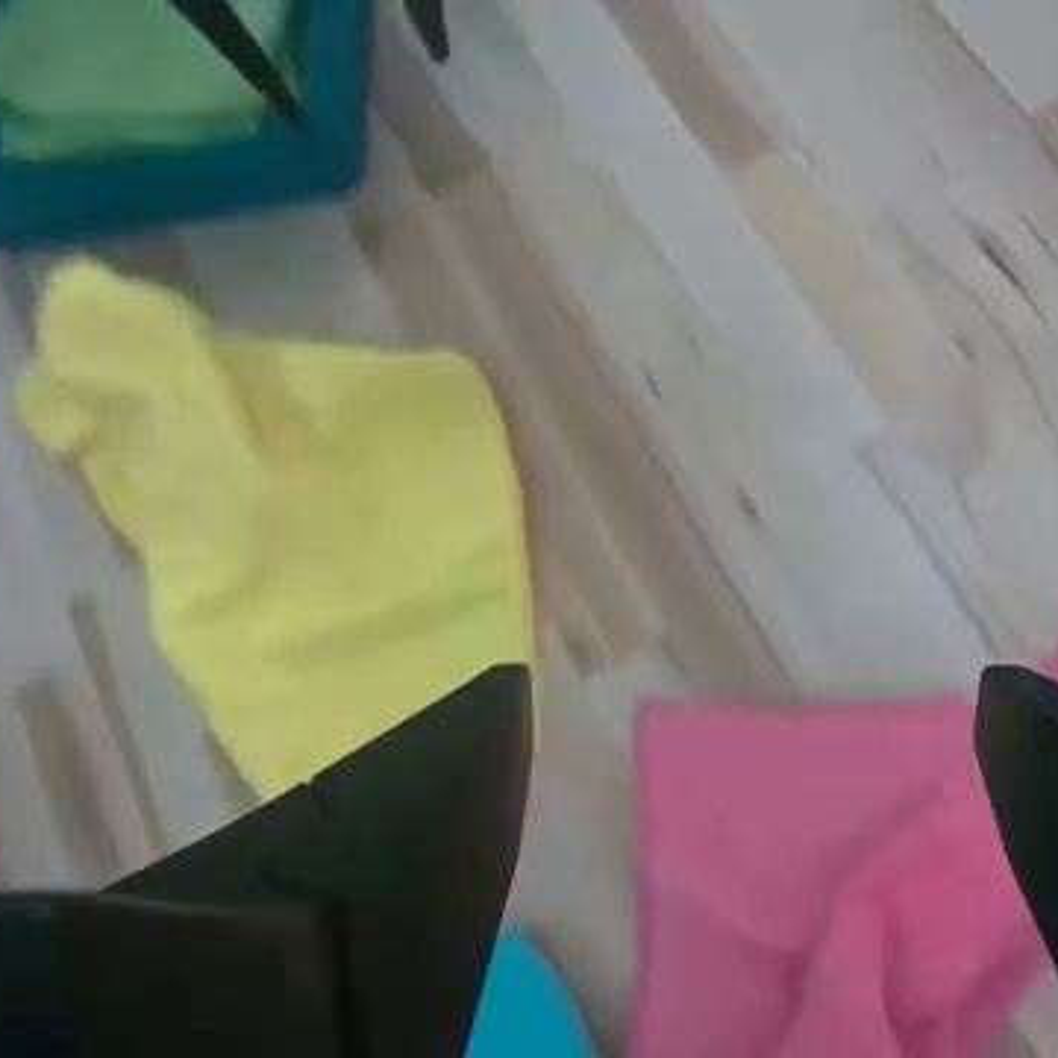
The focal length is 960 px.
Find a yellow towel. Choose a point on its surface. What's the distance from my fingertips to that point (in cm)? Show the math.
Where the fingertips would meet: at (757, 697), depth ≈ 10.9 cm
Yellow towel: at (298, 471), depth ≈ 45.2 cm
Forward = object depth - fingertip depth = 45.2 - 10.9 = 34.3 cm
Right of the fingertips ≈ -18.5 cm
Down from the fingertips ≈ -4.9 cm
Straight-line distance = sqrt(forward^2 + right^2 + down^2) = sqrt(34.3^2 + (-18.5)^2 + (-4.9)^2) = 39.3 cm
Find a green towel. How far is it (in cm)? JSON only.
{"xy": [104, 77], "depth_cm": 51.9}
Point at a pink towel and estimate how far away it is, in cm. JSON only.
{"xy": [841, 941], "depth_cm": 35.4}
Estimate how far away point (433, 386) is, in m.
0.449
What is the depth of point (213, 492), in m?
0.443
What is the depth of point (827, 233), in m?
0.447
